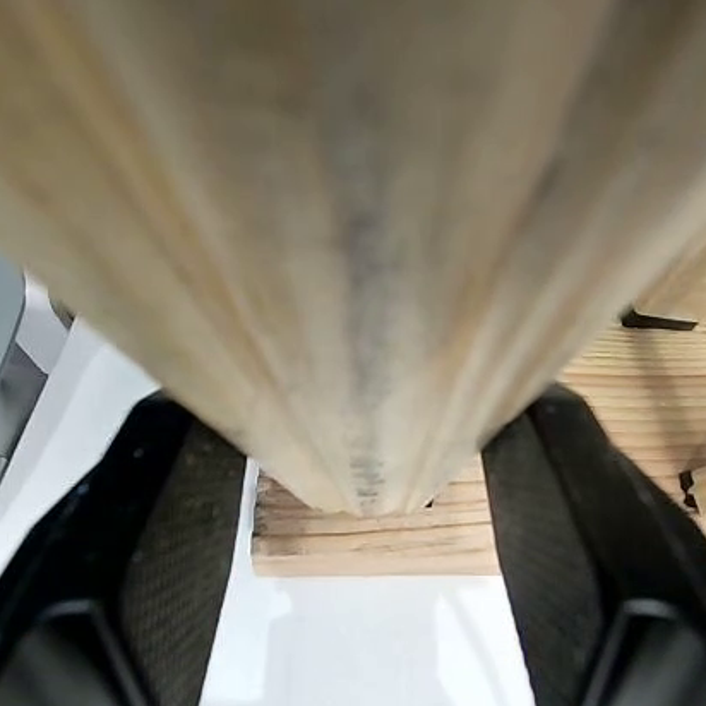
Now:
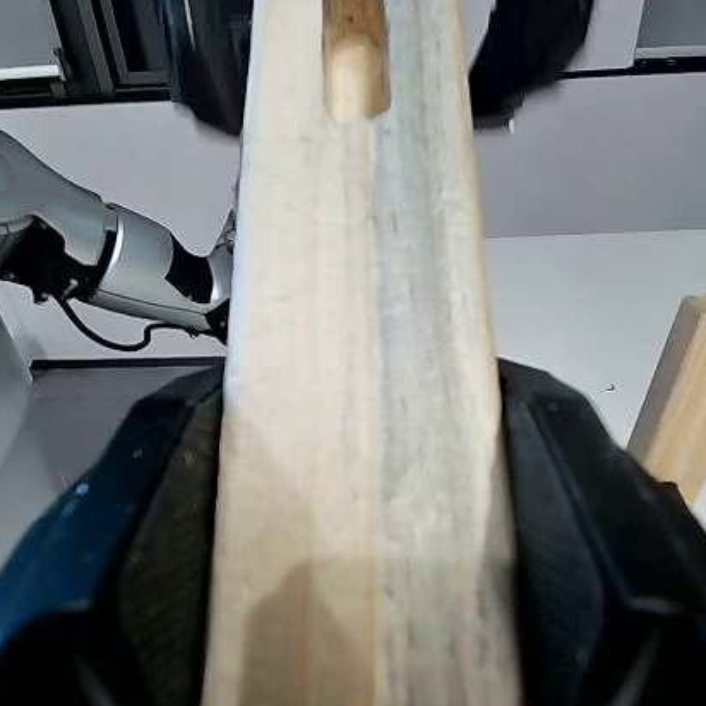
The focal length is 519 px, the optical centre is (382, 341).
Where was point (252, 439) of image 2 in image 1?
moved
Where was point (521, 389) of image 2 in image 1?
on the gripper
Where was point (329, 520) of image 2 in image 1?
moved
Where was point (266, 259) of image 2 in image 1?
moved
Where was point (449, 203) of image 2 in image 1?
moved
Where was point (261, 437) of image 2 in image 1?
moved
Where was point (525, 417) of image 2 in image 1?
on the gripper
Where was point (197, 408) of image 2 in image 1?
on the gripper
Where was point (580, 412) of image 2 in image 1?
on the gripper
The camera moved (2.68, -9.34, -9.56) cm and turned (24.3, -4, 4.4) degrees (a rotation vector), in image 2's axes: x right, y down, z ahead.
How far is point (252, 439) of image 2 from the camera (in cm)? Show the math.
Same point in image 1: it moved, so can't triangulate
Estimated depth ≈ 7.5 cm
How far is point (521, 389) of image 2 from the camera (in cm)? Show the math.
Same point in image 1: it moves with the camera, so can't triangulate
Estimated depth ≈ 7.4 cm
